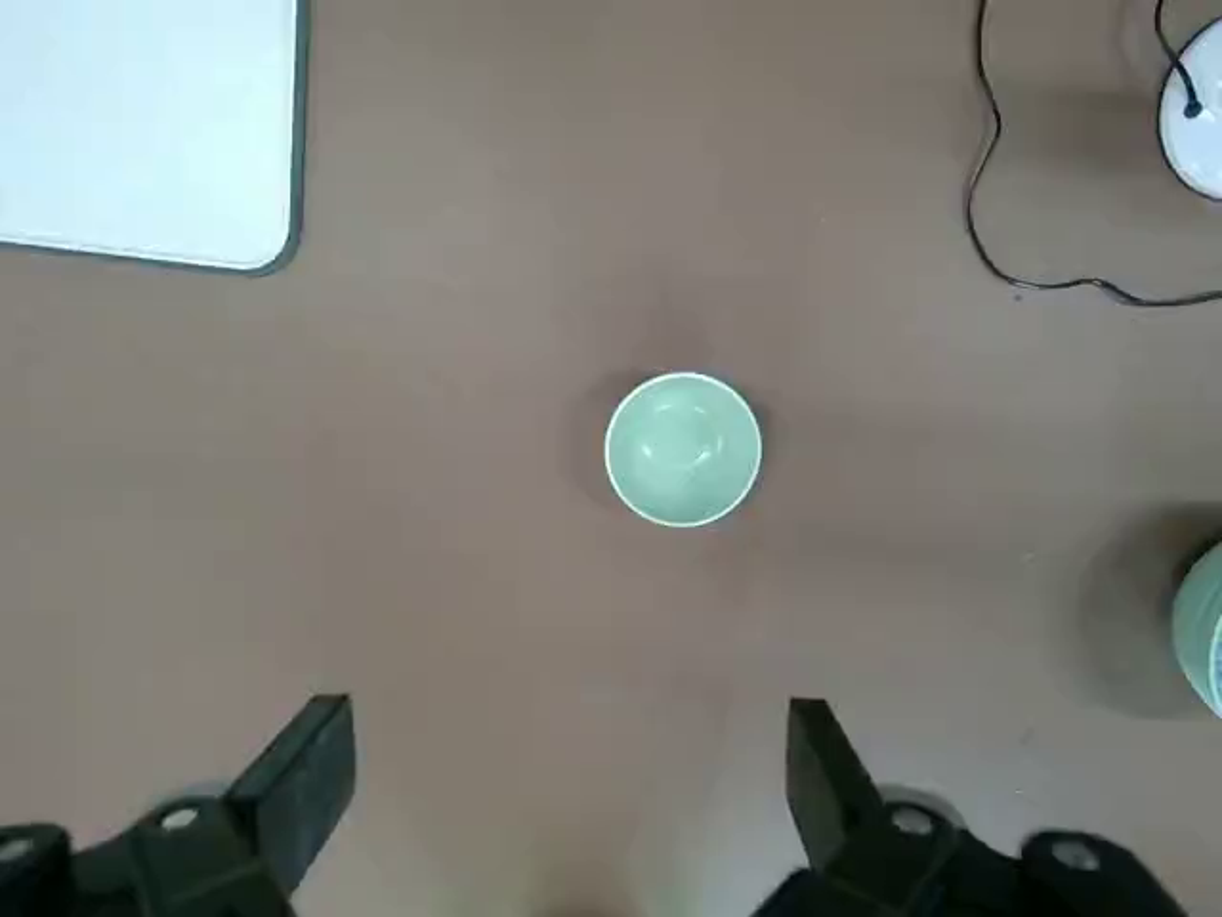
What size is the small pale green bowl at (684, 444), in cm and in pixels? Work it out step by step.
Real size ~ 12.1 cm
Opposite edges: (606, 449), (760, 449)
Apparent size = 760 - 606 = 154 px
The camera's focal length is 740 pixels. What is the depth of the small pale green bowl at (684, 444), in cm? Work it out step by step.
Distance = focal length * real size / apparent size = 740 * 12.1 / 154 = 58.1 cm
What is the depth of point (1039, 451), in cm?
62.5
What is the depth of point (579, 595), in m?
0.650
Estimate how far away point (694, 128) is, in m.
0.577
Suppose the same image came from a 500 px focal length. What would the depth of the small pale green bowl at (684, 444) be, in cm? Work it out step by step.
Distance = focal length * real size / apparent size = 500 * 12.1 / 154 = 39.3 cm
